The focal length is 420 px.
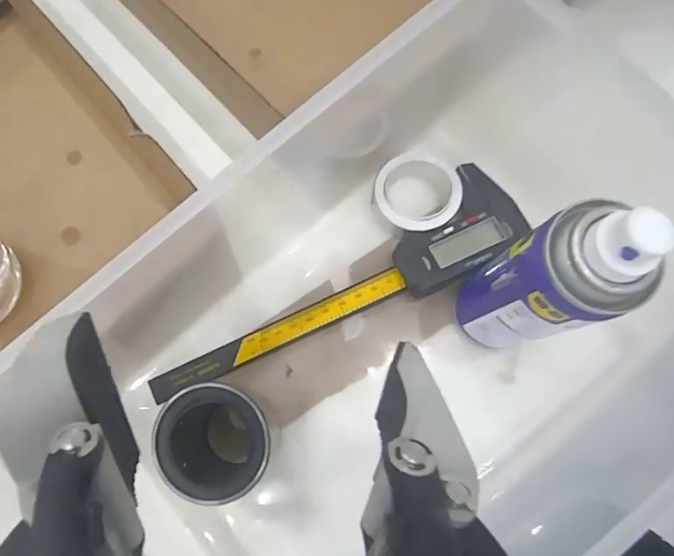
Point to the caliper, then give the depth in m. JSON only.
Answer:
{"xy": [322, 313], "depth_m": 0.244}

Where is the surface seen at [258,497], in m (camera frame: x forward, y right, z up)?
(0.220, -0.042, -0.123)

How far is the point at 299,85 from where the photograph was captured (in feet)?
0.98

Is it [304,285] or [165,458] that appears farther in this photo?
[304,285]

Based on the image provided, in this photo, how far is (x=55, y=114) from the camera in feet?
0.92

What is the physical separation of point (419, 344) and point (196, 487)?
149mm

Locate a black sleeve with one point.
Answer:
[209,441]

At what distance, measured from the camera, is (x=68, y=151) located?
0.896ft

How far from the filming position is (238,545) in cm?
21.1

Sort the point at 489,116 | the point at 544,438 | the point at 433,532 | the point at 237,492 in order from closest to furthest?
the point at 433,532
the point at 237,492
the point at 544,438
the point at 489,116

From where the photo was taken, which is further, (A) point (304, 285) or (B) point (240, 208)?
(A) point (304, 285)

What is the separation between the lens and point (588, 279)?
0.16 m

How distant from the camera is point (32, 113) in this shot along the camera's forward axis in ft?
0.92

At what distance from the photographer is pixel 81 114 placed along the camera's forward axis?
282mm

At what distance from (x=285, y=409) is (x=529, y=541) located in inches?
5.76

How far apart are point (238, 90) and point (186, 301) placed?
0.12 m

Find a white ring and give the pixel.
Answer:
[382,193]

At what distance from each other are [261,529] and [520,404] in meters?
0.16

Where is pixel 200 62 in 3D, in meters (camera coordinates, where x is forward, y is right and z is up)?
(0.260, -0.082, 0.131)

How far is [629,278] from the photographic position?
154 mm

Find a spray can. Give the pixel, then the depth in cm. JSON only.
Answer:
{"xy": [549, 278], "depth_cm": 16.8}
